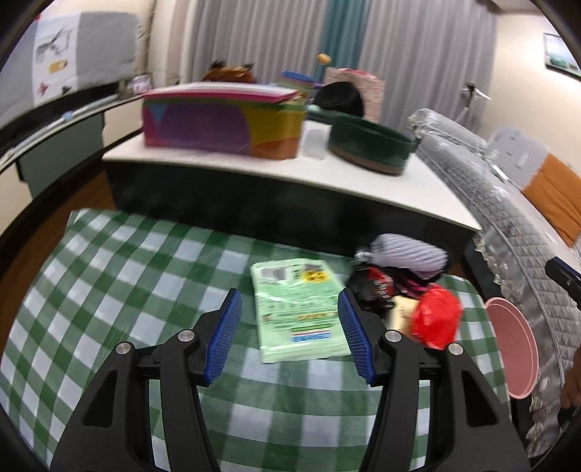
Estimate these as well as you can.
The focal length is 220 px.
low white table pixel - 417,181
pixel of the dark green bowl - 370,145
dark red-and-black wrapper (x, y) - 374,287
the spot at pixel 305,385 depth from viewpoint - 6.7 inches
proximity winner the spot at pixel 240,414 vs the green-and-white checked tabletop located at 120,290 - The spot at pixel 240,414
